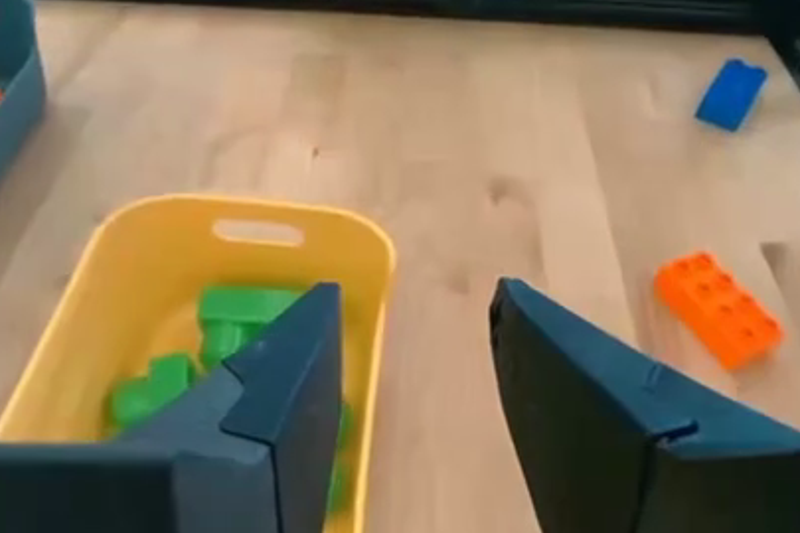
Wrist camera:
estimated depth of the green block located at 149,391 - 30.2cm.
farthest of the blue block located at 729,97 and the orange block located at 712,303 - The blue block.
